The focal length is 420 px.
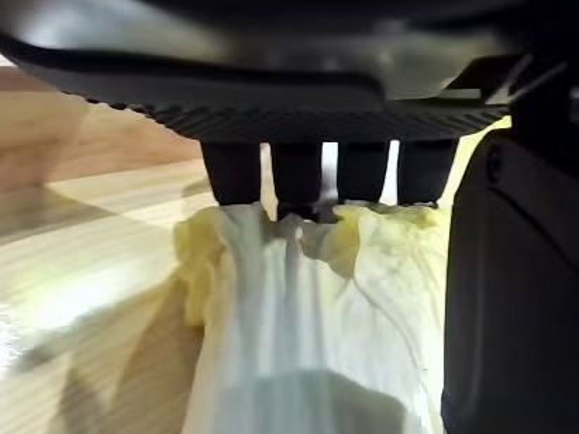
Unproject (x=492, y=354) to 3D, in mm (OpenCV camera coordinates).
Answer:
(32, 22, 64)

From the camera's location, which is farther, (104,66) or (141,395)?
(141,395)

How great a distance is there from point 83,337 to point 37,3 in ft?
0.270

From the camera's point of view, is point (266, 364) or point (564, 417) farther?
point (266, 364)

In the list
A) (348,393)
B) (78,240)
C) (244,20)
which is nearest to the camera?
(244,20)

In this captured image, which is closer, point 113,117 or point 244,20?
point 244,20

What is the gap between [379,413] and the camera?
9.6 centimetres

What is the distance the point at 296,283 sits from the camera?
0.114 m

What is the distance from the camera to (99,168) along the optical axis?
0.539 feet

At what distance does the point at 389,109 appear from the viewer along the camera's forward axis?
67mm

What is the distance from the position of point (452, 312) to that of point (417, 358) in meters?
0.038

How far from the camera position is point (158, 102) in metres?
0.066

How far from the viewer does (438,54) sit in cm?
5.0

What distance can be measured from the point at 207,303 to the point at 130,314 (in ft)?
0.075

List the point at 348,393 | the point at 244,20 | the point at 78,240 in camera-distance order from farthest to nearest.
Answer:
the point at 78,240 > the point at 348,393 > the point at 244,20

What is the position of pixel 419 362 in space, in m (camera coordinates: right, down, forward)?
(0.034, 0.039, 0.108)

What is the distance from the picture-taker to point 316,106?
6.3cm

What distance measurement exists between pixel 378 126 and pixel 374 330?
5.6cm

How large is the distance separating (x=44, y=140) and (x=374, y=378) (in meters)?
0.123

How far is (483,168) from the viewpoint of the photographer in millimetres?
64

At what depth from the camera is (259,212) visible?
13.0cm

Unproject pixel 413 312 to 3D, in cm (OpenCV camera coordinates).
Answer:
(3.6, 2.8, 11.8)

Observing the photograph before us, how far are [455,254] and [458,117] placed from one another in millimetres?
24
